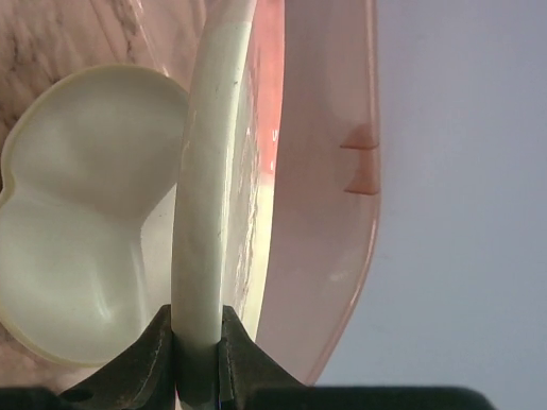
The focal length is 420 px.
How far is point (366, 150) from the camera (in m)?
0.312
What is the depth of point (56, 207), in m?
0.243
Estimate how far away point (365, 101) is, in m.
0.287
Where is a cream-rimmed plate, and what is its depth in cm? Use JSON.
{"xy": [203, 159], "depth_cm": 10.2}
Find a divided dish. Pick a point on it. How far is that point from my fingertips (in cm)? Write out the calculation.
Where the fingertips would meet: at (199, 312), depth ≈ 14.9 cm
Divided dish: at (75, 255), depth ≈ 26.2 cm
Ahead = object depth − fingertip depth = 26.2 − 14.9 = 11.3 cm
Right of the fingertips ≈ -8.2 cm
Down from the fingertips ≈ -2.1 cm
Distance = √(ahead² + right² + down²) = √(11.3² + (-8.2)² + (-2.1)²) = 14.1 cm
